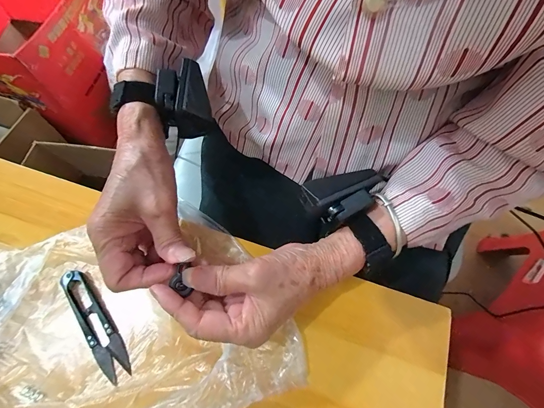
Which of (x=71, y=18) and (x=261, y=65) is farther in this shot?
(x=71, y=18)

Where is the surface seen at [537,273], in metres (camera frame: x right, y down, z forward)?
(0.472, 0.124, 0.500)

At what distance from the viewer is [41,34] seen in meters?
0.61

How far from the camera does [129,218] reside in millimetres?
203

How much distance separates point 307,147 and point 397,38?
127mm

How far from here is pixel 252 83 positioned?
10.88 inches

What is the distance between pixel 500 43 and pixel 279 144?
18.0cm

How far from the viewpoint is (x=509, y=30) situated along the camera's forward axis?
14.7 cm

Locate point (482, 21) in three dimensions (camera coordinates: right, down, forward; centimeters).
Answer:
(11.2, -9.8, 15.0)

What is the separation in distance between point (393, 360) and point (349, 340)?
0.125ft

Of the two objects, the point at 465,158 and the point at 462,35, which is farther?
the point at 465,158

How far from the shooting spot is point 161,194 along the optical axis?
0.21 metres

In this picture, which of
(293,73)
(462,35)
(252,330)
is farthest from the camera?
(293,73)

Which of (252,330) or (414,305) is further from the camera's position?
(414,305)

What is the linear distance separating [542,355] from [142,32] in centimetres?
67.3

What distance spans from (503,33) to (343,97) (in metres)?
0.10

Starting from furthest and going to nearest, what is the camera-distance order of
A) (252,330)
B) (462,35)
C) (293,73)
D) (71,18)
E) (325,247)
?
(71,18)
(293,73)
(325,247)
(252,330)
(462,35)

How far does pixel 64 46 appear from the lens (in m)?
0.66

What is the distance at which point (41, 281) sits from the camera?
0.26m

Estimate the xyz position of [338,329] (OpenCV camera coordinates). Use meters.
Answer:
(0.058, 0.110, 0.248)

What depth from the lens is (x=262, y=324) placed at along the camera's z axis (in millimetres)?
197

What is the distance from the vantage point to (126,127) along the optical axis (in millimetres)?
220

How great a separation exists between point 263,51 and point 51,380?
330 millimetres
